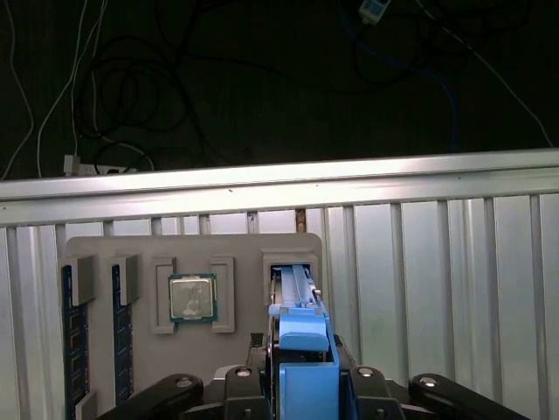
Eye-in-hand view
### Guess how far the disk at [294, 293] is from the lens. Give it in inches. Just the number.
6.9

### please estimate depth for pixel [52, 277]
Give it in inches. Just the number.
11.2

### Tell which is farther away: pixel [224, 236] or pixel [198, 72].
pixel [198, 72]

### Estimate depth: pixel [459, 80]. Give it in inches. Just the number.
44.2

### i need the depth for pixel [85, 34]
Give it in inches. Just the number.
43.5

